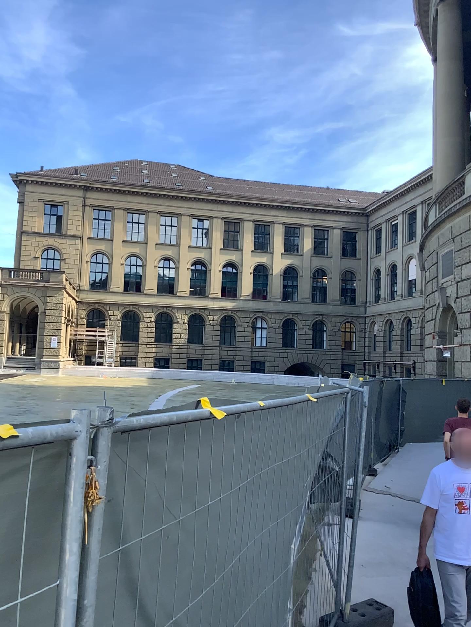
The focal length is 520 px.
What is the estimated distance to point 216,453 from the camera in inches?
82.1

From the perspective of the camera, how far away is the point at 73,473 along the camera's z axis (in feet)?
3.67

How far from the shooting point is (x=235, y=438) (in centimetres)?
221

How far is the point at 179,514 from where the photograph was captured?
189cm

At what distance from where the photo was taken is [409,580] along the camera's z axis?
378cm

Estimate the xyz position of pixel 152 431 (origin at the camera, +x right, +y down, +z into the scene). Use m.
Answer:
(-0.24, 0.37, 1.53)

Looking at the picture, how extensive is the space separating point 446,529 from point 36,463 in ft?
11.1

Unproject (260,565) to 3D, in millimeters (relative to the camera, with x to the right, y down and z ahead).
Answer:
(142, 1443, 2902)

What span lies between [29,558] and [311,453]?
224 cm

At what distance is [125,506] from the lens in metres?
1.45

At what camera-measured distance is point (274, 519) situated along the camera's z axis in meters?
2.76

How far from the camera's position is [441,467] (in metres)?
3.69

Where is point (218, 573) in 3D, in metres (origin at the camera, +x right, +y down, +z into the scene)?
(-0.07, 1.16, 2.28)

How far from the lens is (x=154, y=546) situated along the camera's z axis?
1851 mm
